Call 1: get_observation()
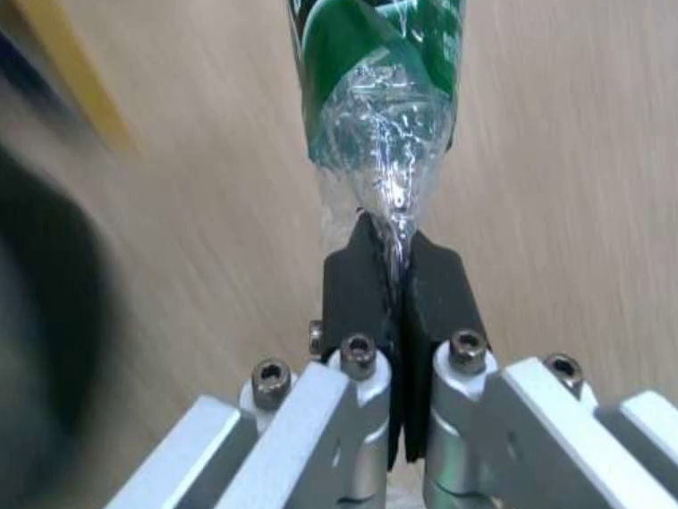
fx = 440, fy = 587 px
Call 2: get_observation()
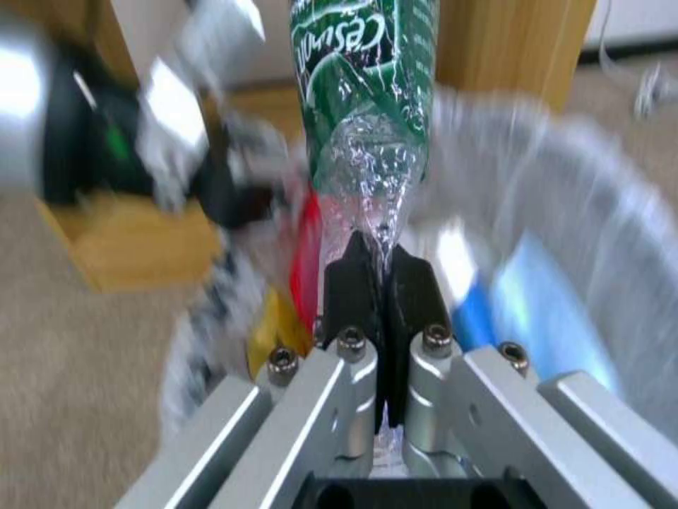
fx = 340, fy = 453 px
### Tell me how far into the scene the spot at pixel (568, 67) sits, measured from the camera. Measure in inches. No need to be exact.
14 inches

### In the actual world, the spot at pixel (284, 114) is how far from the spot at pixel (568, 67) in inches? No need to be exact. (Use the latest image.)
20 inches

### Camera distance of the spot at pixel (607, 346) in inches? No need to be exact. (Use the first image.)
13 inches

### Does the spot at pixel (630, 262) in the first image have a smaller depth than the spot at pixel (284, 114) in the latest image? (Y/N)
Y

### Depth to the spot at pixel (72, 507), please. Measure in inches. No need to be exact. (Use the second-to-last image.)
13 inches

